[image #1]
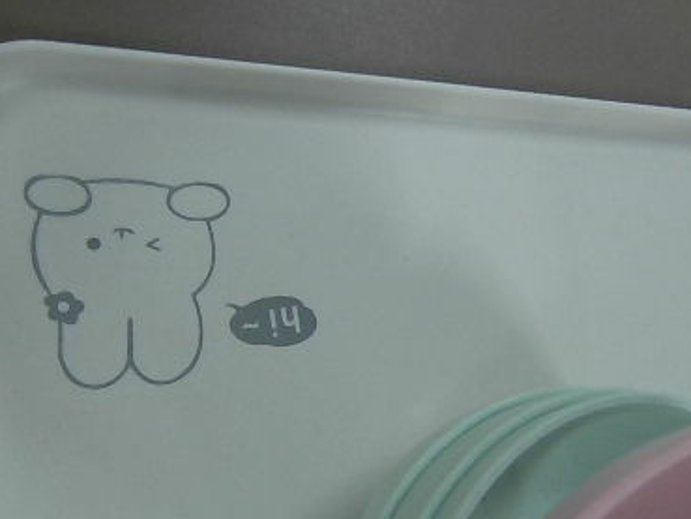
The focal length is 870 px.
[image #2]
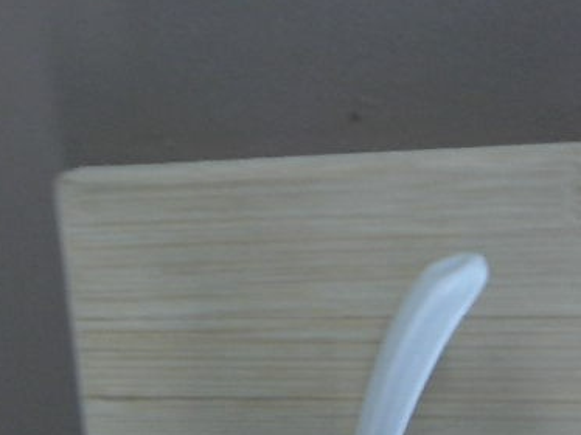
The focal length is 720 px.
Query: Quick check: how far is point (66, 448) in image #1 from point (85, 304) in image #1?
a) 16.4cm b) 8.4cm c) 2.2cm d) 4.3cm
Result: d
